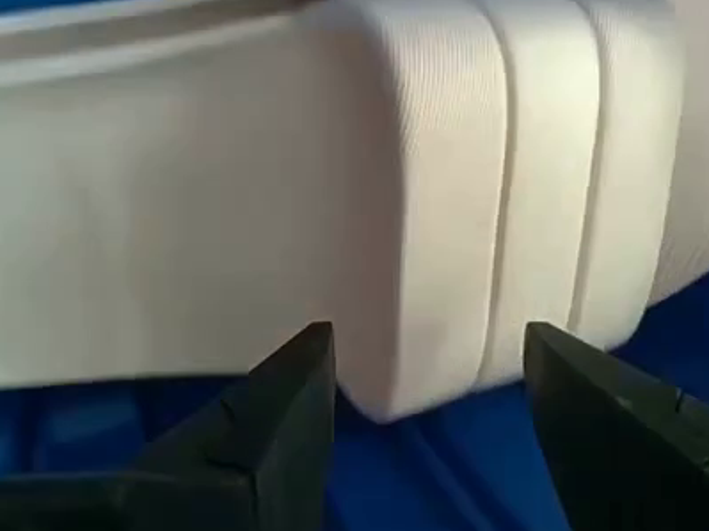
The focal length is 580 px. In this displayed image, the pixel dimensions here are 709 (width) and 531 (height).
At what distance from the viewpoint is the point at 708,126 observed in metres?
0.141

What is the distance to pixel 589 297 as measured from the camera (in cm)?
13.7

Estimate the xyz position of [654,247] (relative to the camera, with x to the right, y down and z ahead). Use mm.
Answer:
(74, -4, 139)

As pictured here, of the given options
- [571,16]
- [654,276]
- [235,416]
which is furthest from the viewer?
[654,276]

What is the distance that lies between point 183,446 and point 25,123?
9.4 cm

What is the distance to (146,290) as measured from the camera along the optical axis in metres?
0.143

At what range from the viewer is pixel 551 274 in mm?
129

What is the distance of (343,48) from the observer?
0.365 ft

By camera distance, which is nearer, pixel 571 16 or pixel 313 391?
pixel 313 391

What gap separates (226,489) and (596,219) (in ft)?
0.343

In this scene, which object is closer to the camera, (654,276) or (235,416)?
(235,416)

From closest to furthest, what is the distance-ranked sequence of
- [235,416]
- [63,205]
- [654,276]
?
[235,416], [63,205], [654,276]

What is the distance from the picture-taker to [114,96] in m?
0.126

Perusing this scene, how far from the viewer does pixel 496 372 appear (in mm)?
136

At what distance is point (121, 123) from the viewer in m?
0.128

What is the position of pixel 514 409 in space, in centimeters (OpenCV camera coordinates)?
(4.0, 3.6, 14.4)

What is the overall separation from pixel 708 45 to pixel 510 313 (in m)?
0.081

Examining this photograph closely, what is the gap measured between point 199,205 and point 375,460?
0.071 m

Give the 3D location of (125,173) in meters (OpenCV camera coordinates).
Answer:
(-0.051, -0.021, 0.132)

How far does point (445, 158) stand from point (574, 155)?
2.9 centimetres

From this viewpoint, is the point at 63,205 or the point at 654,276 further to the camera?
the point at 654,276

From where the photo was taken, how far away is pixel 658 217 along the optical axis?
0.443ft

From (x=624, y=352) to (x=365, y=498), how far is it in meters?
0.085
